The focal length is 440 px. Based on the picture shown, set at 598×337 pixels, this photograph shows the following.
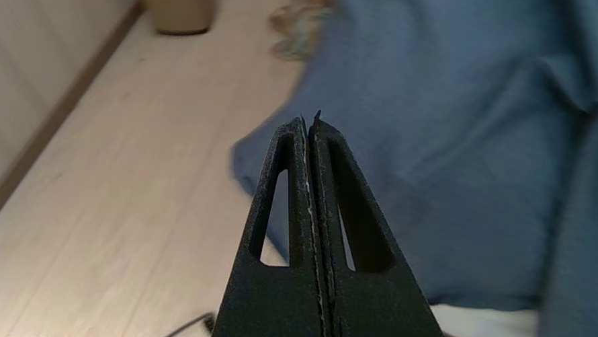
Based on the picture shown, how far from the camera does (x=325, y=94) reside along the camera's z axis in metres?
0.347

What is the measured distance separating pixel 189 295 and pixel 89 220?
32.9 cm

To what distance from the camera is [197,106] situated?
1201 millimetres

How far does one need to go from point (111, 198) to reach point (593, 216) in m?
1.044

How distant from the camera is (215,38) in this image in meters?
1.307

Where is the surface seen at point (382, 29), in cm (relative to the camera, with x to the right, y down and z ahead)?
(6.3, -10.5, 33.2)

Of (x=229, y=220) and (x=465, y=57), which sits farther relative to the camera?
(x=229, y=220)

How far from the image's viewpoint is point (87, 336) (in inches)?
36.78

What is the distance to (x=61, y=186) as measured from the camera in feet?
3.639

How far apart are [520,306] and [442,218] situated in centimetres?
9.4

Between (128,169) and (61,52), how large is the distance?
1.139ft

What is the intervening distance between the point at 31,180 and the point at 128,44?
1.612ft

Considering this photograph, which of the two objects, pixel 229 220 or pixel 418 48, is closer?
pixel 418 48

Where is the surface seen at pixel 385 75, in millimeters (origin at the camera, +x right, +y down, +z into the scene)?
(60, -66, 314)

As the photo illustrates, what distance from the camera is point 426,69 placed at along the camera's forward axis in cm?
29.8

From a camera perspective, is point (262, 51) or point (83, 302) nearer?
point (83, 302)

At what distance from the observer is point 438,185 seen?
304 mm

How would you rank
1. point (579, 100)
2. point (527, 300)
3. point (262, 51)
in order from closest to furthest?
point (579, 100)
point (527, 300)
point (262, 51)

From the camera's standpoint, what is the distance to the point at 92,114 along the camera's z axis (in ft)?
3.963

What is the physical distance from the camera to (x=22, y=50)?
3.166 feet

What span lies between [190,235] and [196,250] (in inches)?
1.58

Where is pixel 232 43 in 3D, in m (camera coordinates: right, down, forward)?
(-0.202, -0.375, 1.294)

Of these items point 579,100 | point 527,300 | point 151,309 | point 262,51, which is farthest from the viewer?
point 262,51
